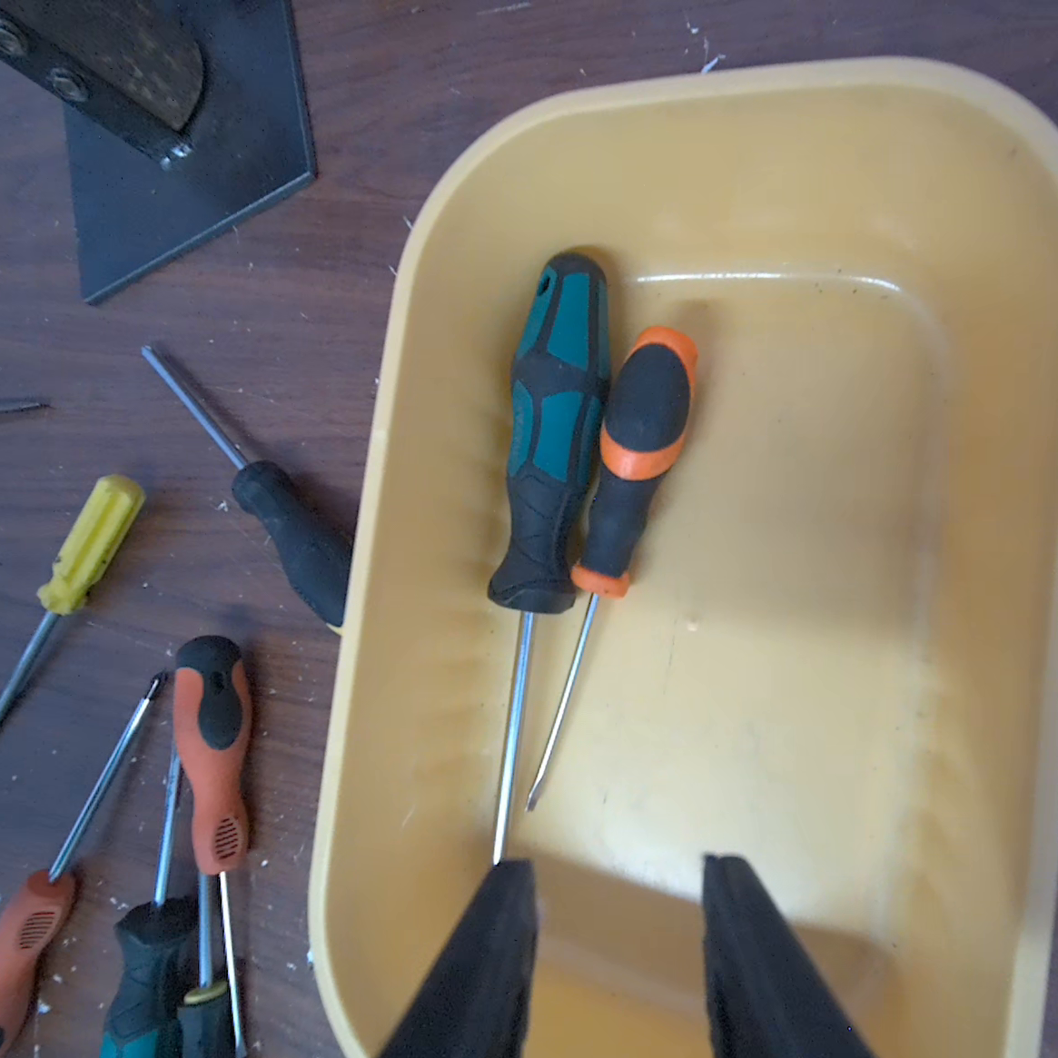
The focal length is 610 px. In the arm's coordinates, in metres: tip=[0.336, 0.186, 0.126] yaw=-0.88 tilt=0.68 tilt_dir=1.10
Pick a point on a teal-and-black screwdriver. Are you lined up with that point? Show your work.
Teal-and-black screwdriver: pixel (560, 372)
Going straight down, the gripper lands at: (698, 770)
Offset right in the image ≈ -0.035 m
Offset up in the image ≈ 0.115 m
Image right, in the arm's axes = (cos(yaw), sin(yaw)) = (cos(-0.88), sin(-0.88)) = (0.637, -0.771)
Image up, in the arm's axes = (-sin(yaw), cos(yaw)) = (0.771, 0.637)
Move = offset right * image right + offset up * image up = -0.035 * (0.637, -0.771) + 0.115 * (0.771, 0.637) = (0.066, 0.100) m
Goal = tip + move = (0.336, 0.186) + (0.066, 0.100) = (0.402, 0.286) m
Length of the move = sqrt(0.066^2 + 0.100^2) = 0.120 m
Lined up (within 0.02 m)? 0.120 >= 0.02, so no
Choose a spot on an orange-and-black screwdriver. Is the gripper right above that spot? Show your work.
Orange-and-black screwdriver: pixel (657, 376)
Going straight down, the gripper lands at: (698, 770)
Offset right in the image ≈ -0.005 m
Offset up in the image ≈ 0.112 m
Image right, in the arm's axes = (cos(yaw), sin(yaw)) = (cos(-0.88), sin(-0.88)) = (0.637, -0.771)
Image up, in the arm's axes = (-sin(yaw), cos(yaw)) = (0.771, 0.637)
Move = offset right * image right + offset up * image up = -0.005 * (0.637, -0.771) + 0.112 * (0.771, 0.637) = (0.083, 0.075) m
Goal = tip + move = (0.336, 0.186) + (0.083, 0.075) = (0.419, 0.261) m
Length of the move = sqrt(0.083^2 + 0.075^2) = 0.112 m
Lined up (within 0.02 m)? 0.112 >= 0.02, so no
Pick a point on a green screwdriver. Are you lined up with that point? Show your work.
Green screwdriver: pixel (155, 933)
Going straight down, the gripper lands at: (698, 770)
Offset right in the image ≈ -0.214 m
Offset up in the image ≈ -0.069 m
Image right, in the arm's axes = (cos(yaw), sin(yaw)) = (cos(-0.88), sin(-0.88)) = (0.637, -0.771)
Image up, in the arm's axes = (-sin(yaw), cos(yaw)) = (0.771, 0.637)
Move = offset right * image right + offset up * image up = -0.214 * (0.637, -0.771) + (-0.069) * (0.771, 0.637) = (-0.190, 0.121) m
Goal = tip + move = (0.336, 0.186) + (-0.190, 0.121) = (0.146, 0.307) m
Length of the move = sqrt((-0.190)^2 + 0.121^2) = 0.225 m
Lined up (within 0.02 m)? 0.225 >= 0.02, so no
